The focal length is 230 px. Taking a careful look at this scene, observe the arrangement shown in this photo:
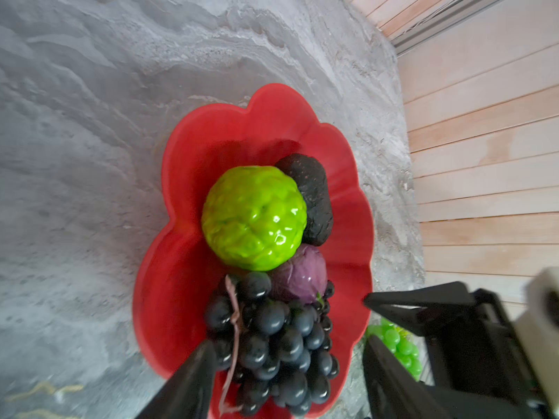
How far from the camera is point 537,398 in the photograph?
0.434ft

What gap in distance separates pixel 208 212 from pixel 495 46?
2.340ft

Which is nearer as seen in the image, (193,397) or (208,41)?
(193,397)

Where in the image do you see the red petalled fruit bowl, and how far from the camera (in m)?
[214, 126], 0.152 m

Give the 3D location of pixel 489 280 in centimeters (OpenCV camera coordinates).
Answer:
(54.2, 17.2, 57.5)

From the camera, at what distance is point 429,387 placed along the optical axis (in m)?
0.141

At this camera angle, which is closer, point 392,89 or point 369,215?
point 369,215

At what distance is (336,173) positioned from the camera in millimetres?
267

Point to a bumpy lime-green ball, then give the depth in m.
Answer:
(254, 217), 0.142 m

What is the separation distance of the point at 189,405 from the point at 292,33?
33.9cm

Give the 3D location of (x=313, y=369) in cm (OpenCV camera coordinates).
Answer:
(2.6, 11.1, 17.0)

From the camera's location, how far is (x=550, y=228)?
1.613 ft

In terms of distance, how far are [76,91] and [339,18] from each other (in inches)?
15.26

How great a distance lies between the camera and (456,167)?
1.924 feet

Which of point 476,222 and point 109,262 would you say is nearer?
point 109,262

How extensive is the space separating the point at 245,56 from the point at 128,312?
22.6cm

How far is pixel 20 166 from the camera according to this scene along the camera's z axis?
0.410 feet

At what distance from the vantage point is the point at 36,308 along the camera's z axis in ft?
0.405

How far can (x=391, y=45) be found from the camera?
552mm
